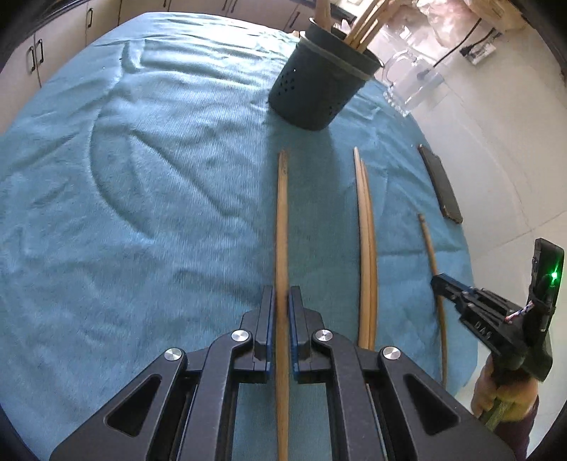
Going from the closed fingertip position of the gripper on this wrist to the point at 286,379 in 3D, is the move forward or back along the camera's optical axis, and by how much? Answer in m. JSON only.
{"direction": "back", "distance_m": 0.024}

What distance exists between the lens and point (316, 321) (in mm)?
91

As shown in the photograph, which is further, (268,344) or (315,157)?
(315,157)

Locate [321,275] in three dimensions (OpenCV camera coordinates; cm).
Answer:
(2.8, 2.8, 15.0)

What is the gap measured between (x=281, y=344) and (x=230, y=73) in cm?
26.8

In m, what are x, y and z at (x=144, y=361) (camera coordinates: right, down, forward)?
(-0.073, 0.067, 0.084)

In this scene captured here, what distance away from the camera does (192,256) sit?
11.8cm

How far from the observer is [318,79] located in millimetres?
149

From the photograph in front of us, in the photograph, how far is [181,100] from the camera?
15.3cm

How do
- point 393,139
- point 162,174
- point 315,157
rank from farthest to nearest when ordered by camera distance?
point 393,139, point 315,157, point 162,174

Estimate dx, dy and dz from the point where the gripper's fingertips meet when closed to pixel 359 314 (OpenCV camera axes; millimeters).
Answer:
(59, 25, 21)

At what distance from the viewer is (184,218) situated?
0.406 ft

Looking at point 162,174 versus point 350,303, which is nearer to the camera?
point 162,174

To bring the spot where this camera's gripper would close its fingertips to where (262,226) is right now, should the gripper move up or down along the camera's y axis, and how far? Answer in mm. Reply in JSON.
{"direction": "up", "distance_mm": 41}

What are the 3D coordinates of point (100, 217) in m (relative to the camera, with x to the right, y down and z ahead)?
(-0.111, -0.011, 0.099)

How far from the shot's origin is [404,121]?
1.240ft

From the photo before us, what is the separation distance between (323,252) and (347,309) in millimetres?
47

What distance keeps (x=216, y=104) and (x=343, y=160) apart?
0.451 feet

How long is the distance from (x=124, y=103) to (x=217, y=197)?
134 millimetres

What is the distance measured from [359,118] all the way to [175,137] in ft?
0.83

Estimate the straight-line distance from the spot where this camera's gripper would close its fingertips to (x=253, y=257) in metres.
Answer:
0.03

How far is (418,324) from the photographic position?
176 mm

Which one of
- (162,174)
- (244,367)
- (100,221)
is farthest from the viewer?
(162,174)

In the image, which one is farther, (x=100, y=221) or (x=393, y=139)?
(x=393, y=139)

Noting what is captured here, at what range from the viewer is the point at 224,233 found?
13.2 centimetres

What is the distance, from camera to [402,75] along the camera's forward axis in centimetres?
34.1

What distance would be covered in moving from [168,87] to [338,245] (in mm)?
215
